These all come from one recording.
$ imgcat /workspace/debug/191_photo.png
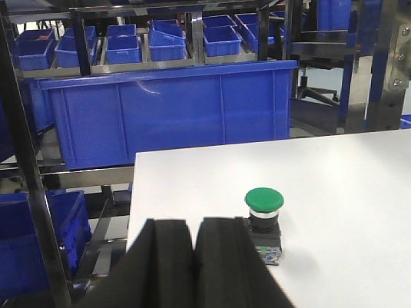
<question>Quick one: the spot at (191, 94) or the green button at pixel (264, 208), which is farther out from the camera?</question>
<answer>The spot at (191, 94).</answer>
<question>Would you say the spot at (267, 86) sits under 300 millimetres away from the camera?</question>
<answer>No.</answer>
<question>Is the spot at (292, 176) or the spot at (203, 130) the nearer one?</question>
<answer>The spot at (292, 176).</answer>
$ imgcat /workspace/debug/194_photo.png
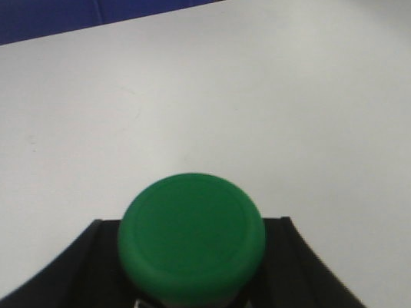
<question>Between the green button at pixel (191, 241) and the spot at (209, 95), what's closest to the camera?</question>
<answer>The green button at pixel (191, 241).</answer>
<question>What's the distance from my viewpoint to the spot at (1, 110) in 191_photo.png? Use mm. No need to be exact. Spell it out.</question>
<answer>Seven hundred eighty-one millimetres.</answer>
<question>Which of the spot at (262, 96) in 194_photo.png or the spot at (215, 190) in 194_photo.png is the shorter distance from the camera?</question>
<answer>The spot at (215, 190) in 194_photo.png.</answer>
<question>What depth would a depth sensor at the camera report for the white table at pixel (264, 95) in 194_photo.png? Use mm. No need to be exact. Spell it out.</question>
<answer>Two hundred sixty-one millimetres.</answer>
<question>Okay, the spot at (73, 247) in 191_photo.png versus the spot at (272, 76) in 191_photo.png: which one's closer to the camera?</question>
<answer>The spot at (272, 76) in 191_photo.png.</answer>
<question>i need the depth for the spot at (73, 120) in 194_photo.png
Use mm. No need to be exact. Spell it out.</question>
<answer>Two hundred fifty millimetres.</answer>
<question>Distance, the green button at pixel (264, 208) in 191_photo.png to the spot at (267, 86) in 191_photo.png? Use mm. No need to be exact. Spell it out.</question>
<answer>Three hundred ninety millimetres.</answer>
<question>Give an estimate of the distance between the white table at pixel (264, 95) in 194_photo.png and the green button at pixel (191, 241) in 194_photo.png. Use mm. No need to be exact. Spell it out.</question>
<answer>One hundred eighty-five millimetres.</answer>
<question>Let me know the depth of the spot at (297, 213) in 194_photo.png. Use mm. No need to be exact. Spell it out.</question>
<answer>One hundred ninety-one millimetres.</answer>
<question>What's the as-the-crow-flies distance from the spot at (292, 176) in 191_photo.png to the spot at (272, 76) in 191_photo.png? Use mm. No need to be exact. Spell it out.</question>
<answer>Two hundred thirty-two millimetres.</answer>
